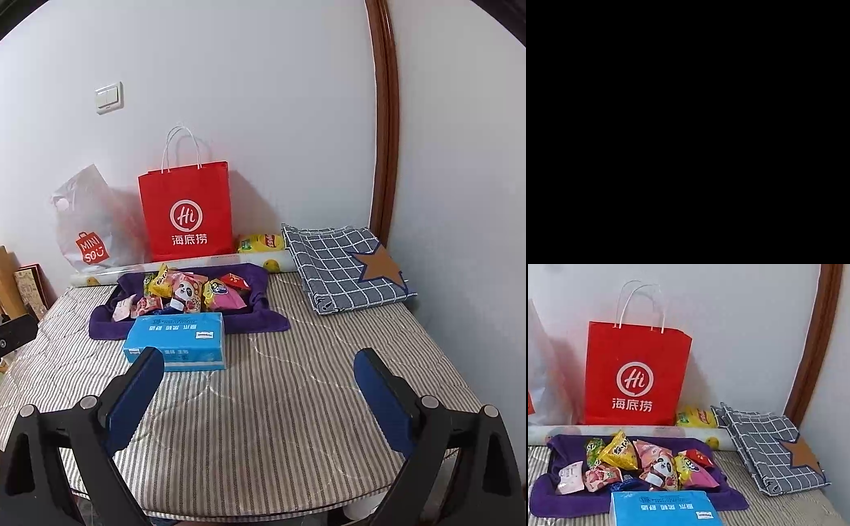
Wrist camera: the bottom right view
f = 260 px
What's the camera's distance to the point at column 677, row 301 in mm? 650 millimetres
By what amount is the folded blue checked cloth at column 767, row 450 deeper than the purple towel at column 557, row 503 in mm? 326 millimetres
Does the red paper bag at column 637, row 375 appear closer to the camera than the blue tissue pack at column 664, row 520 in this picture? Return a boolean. false
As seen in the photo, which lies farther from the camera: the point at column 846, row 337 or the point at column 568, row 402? the point at column 846, row 337
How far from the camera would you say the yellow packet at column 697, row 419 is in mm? 723 millimetres
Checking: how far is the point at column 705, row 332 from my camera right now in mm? 708 millimetres
